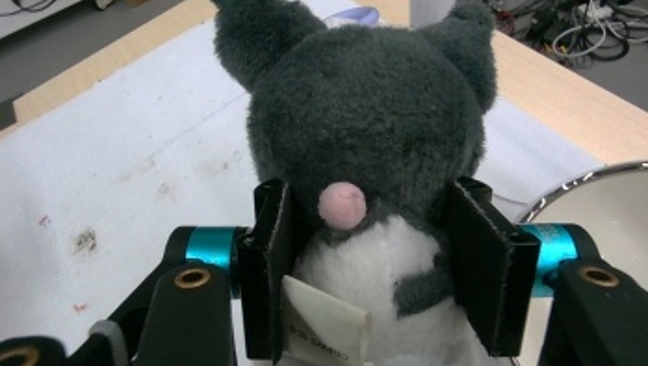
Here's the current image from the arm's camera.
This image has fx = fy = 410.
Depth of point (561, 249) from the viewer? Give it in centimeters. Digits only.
7.7
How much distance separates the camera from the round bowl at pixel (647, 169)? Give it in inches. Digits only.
6.7
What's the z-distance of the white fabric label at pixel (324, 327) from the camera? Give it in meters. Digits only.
0.075
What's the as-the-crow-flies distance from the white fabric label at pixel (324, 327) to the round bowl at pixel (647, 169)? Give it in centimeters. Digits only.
17.1
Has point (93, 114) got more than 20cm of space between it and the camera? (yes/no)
yes
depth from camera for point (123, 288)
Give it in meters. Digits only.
0.295
